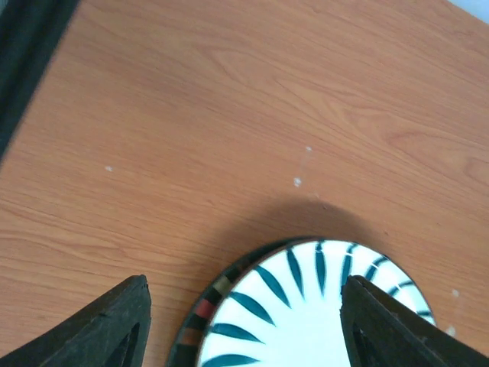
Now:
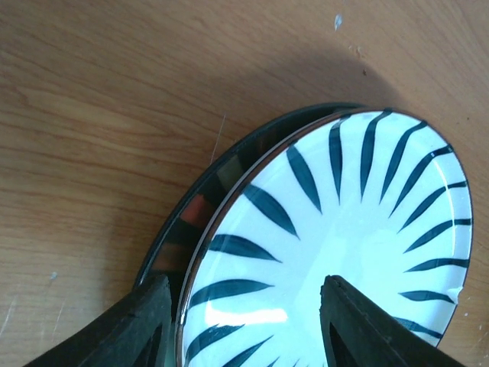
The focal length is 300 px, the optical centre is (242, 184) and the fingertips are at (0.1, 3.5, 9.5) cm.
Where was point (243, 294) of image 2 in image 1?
[237, 365]
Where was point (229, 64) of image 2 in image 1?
[226, 220]
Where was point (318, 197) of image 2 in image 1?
[286, 297]
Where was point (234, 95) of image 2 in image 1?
[230, 237]
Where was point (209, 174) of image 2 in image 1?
[208, 288]
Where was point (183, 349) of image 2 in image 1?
out of view
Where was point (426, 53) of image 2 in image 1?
[377, 185]
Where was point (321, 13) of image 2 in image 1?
[284, 180]
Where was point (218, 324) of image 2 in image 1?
out of view
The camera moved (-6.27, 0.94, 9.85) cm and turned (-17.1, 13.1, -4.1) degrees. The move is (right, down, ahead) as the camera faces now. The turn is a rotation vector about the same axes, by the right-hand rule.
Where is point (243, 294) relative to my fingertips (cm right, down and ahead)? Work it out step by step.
Same point in image 1: (237, 365)
Lens distortion: small
With the camera's turn undone = (237, 365) rotated by (17.1, -13.1, 4.1) degrees = (162, 259)
Shift in x = 162 − 243 = -81 px
Pixels from centre = 162 − 242 = -80 px
Depth = (focal length × move right − pixels from centre × move ahead) ÷ shift = (300 × (-6.27) − (-80) × 9.85) ÷ (-81) = (-1881 − (-788)) ÷ (-81) = -1093 ÷ (-81) = 13.5 cm
Right of the camera = (x − centre x) × depth ÷ focal length = (243 − 242) × 13.5 ÷ 300 = 0.0 cm
Down from the camera = (y − centre y) × depth ÷ focal length = (294 − 184) × 13.5 ÷ 300 = 5.0 cm
Offset = (right, down, depth) − fingertips = (0.0, 5.0, 13.5) − (0.1, 3.5, 9.5) = (-0.1, 1.5, 4.0) cm
Is that point where the fingertips would close? no
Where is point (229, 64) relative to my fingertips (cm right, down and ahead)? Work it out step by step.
Same point in image 1: (226, 220)
Lens distortion: small
With the camera's turn undone = (226, 220) rotated by (17.1, -13.1, 4.1) degrees = (155, 125)
Shift in x = 155 − 229 = -74 px
Pixels from centre = 155 − 242 = -87 px
Depth = (focal length × move right − pixels from centre × move ahead) ÷ shift = (300 × (-6.27) − (-87) × 9.85) ÷ (-74) = (-1881 − (-856.95)) ÷ (-74) = -1024.05 ÷ (-74) = 13.8 cm
Right of the camera = (x − centre x) × depth ÷ focal length = (229 − 242) × 13.8 ÷ 300 = -0.6 cm
Down from the camera = (y − centre y) × depth ÷ focal length = (64 − 184) × 13.8 ÷ 300 = -5.5 cm
Offset = (right, down, depth) − fingertips = (-0.6, -5.5, 13.8) − (0.1, 3.5, 9.5) = (-0.7, -9.0, 4.3) cm
Is that point where the fingertips would close? no
